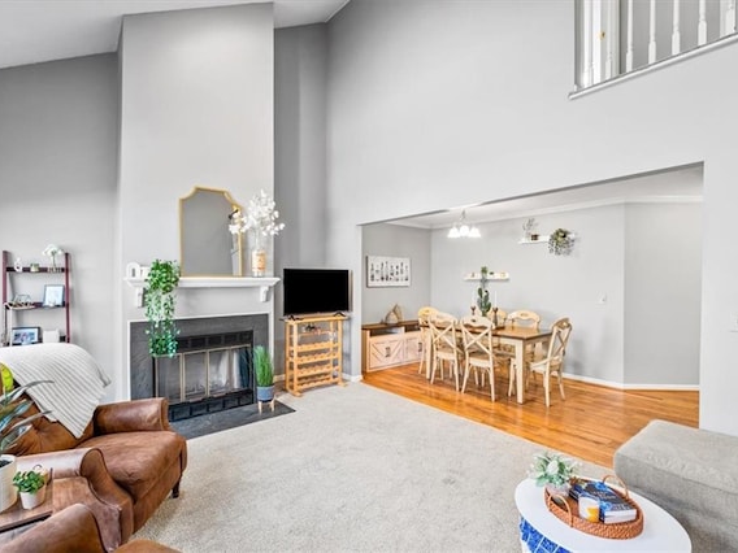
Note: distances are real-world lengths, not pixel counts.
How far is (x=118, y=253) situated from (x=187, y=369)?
140 cm

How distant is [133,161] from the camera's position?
3.71 meters

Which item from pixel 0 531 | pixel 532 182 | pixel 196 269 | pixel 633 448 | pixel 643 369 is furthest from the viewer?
pixel 643 369

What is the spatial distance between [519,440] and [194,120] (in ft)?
14.8

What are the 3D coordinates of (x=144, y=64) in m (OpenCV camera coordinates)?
(-2.28, -2.16, 3.81)

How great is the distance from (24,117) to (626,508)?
581cm

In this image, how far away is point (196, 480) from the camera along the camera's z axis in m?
2.62

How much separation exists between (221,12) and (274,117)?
127cm

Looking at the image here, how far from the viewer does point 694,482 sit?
6.20 ft

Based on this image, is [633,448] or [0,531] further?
[633,448]

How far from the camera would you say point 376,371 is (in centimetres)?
587

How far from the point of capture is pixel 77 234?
407 cm

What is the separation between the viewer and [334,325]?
5.10 meters

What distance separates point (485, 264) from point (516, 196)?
3.24 metres

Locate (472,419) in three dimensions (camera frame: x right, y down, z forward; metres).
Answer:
(1.02, 1.43, 3.85)

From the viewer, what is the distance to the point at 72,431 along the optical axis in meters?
2.15

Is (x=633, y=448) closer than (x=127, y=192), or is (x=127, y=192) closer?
(x=633, y=448)

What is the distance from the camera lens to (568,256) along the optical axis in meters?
5.59

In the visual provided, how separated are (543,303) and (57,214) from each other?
632 cm

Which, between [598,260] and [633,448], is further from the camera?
[598,260]

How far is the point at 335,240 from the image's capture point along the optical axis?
546 centimetres

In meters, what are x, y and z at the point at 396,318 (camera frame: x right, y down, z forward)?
(0.48, 0.73, 6.66)

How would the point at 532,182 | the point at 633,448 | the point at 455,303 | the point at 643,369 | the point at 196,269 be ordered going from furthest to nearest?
the point at 455,303, the point at 643,369, the point at 196,269, the point at 532,182, the point at 633,448
